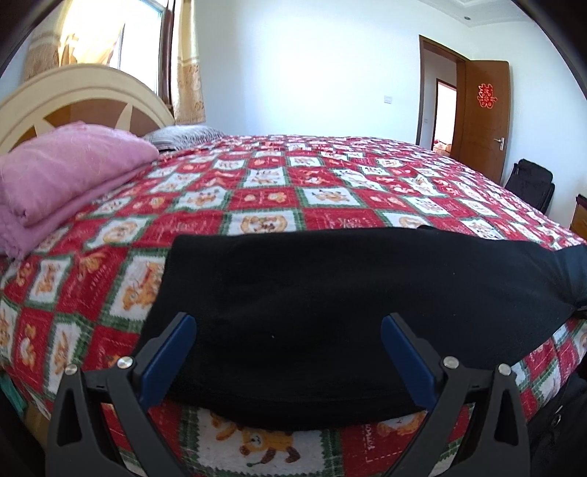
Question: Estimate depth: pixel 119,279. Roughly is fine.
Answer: The picture puts pixel 119,279 at a depth of 17 centimeters.

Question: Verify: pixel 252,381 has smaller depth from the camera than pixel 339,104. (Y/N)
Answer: Y

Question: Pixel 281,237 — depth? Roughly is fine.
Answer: In camera coordinates, pixel 281,237 has a depth of 17 centimeters.

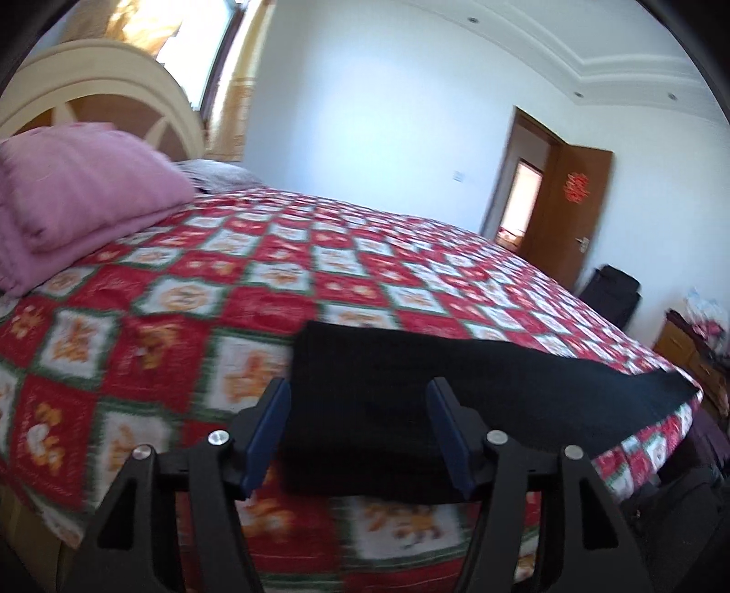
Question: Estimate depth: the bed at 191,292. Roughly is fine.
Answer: The picture puts the bed at 191,292 at a depth of 26 centimeters.

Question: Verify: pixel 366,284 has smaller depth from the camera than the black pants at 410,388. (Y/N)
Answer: N

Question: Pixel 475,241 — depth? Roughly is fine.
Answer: In camera coordinates, pixel 475,241 has a depth of 133 centimeters.

